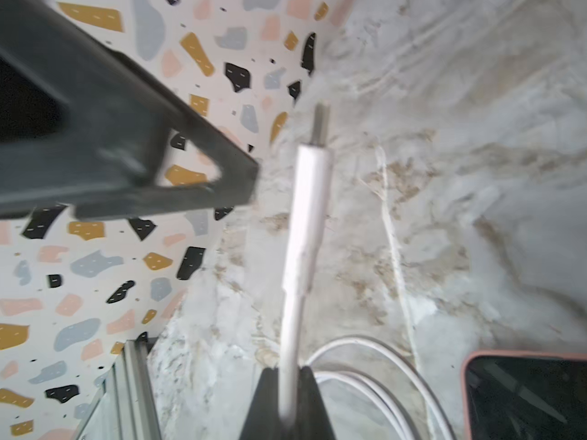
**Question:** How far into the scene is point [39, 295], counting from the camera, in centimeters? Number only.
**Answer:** 38.7

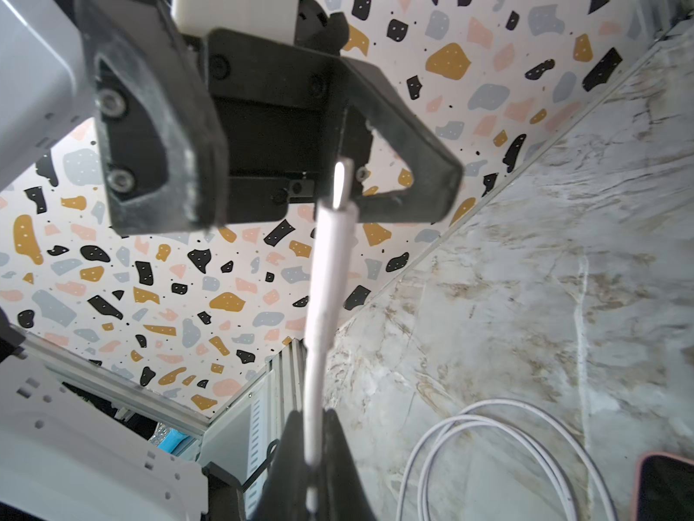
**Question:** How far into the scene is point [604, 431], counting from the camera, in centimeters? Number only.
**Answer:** 23.7

